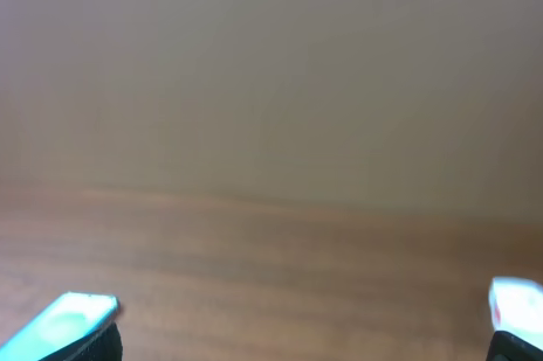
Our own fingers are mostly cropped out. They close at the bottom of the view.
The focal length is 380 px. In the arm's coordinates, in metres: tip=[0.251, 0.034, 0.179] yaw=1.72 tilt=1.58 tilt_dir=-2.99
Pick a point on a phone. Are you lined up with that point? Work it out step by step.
Phone: at (80, 311)
Going straight down, the gripper lands: below the picture
Error right in the picture ~ -0.230 m
Error up in the picture ~ 0.236 m
Picture right, in the arm's axes = (cos(yaw), sin(yaw)) = (cos(1.72), sin(1.72)) = (-0.149, 0.989)
Picture up, in the arm's axes = (-sin(yaw), cos(yaw)) = (-0.989, -0.149)
Move = error right * picture right + error up * picture up = -0.230 * (-0.149, 0.989) + 0.236 * (-0.989, -0.149) = (-0.199, -0.263) m
New position = tip + move = (0.251, 0.034) + (-0.199, -0.263) = (0.052, -0.229) m
Distance to move = sqrt((-0.199)**2 + (-0.263)**2) = 0.330 m
Lined up (within 0.02 m)? 0.330 >= 0.02, so no
